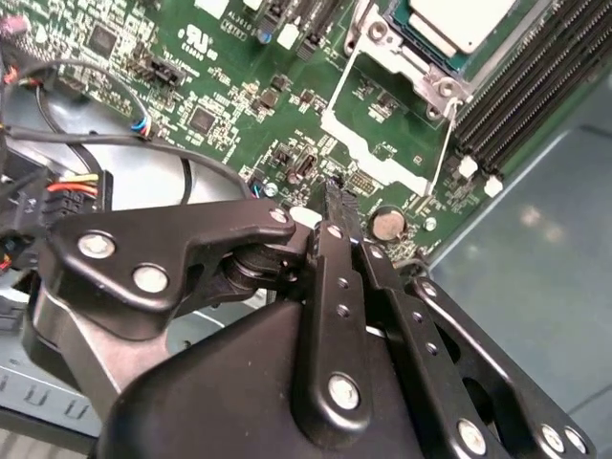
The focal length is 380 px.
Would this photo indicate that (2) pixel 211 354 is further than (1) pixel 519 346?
No

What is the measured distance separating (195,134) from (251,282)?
0.120m

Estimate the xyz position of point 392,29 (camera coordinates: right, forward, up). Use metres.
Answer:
(0.042, 0.180, 0.095)

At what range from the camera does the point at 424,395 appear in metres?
0.073

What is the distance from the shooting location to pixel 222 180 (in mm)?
232

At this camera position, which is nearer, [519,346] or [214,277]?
[214,277]

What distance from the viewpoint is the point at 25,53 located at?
0.180 meters

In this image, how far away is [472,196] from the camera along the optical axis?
0.229m

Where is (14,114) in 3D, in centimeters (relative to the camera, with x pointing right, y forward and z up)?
(-15.3, 19.7, 6.0)

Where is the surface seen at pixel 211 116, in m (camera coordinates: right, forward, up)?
(-0.049, 0.200, 0.059)

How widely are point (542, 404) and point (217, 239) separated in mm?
88

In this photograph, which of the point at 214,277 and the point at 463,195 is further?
the point at 463,195

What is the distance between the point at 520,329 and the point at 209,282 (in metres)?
0.144

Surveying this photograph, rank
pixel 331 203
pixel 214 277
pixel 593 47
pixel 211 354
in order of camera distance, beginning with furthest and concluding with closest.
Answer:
pixel 593 47
pixel 331 203
pixel 214 277
pixel 211 354

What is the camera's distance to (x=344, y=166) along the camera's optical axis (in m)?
0.217

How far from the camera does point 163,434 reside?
50 mm

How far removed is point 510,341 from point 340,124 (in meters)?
0.135

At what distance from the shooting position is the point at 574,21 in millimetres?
184

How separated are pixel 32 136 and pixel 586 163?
0.269m

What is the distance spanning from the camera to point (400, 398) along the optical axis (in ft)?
0.252

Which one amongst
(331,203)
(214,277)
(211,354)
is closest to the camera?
(211,354)

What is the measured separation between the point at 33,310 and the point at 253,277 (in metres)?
0.056

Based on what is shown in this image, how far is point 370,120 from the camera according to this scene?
0.671ft
